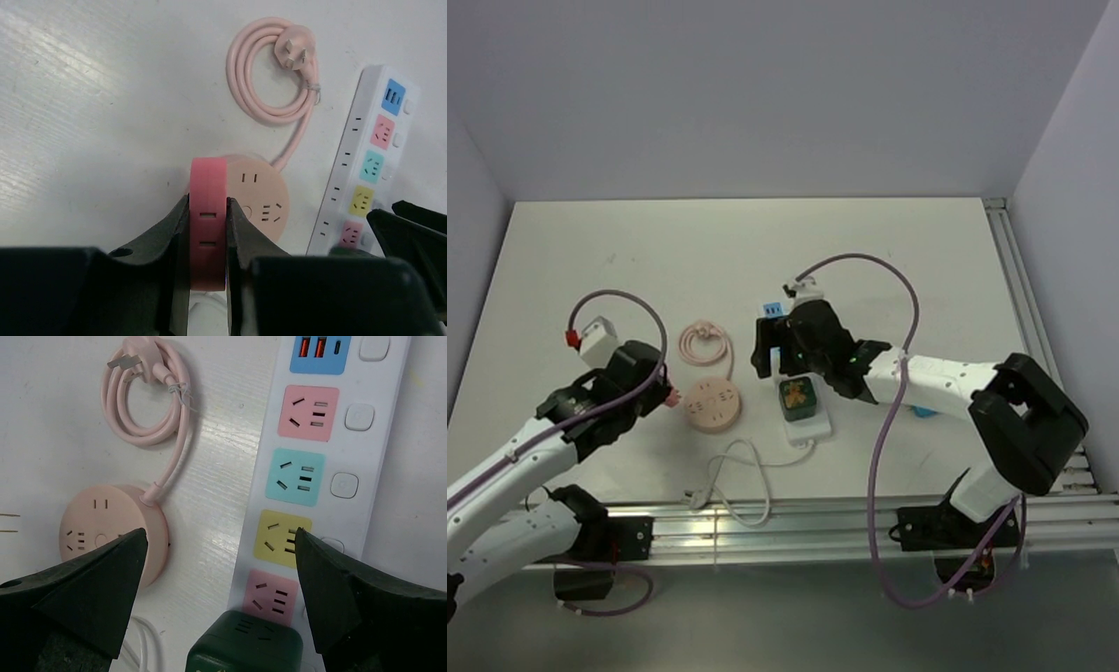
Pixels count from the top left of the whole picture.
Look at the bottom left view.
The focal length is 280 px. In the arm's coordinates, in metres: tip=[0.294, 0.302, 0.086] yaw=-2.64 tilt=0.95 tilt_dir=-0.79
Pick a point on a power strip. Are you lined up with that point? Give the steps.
Power strip: pixel (363, 452)
Where the gripper would land if lowered straight down: (244, 530)
Offset right in the image ≈ 0.075 m
Offset up in the image ≈ 0.049 m
Image right, in the arm's axes = (cos(yaw), sin(yaw)) = (cos(-2.64), sin(-2.64)) = (-0.877, -0.481)
Image up, in the arm's axes = (-sin(yaw), cos(yaw)) = (0.481, -0.877)
Move = offset right · image right + offset up · image up = 0.075 · (-0.877, -0.481) + 0.049 · (0.481, -0.877) = (-0.042, -0.079) m
Goal = tip + move = (0.294, 0.302) + (-0.042, -0.079) = (0.252, 0.223) m
Length of the move = √((-0.042)² + (-0.079)²) = 0.089 m
Lined up (within 0.02 m)? 0.089 ≥ 0.02, so no
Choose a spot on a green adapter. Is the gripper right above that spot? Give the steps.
Green adapter: pixel (244, 644)
Where the gripper would land if lowered straight down: (244, 530)
Offset right in the image ≈ 0.013 m
Offset up in the image ≈ -0.060 m
Image right, in the arm's axes = (cos(yaw), sin(yaw)) = (cos(-2.64), sin(-2.64)) = (-0.877, -0.481)
Image up, in the arm's axes = (-sin(yaw), cos(yaw)) = (0.481, -0.877)
Move = offset right · image right + offset up · image up = 0.013 · (-0.877, -0.481) + (-0.060) · (0.481, -0.877) = (-0.040, 0.046) m
Goal = tip + move = (0.294, 0.302) + (-0.040, 0.046) = (0.254, 0.348) m
Length of the move = √((-0.040)² + 0.046²) = 0.061 m
Lined up (within 0.02 m)? 0.061 ≥ 0.02, so no
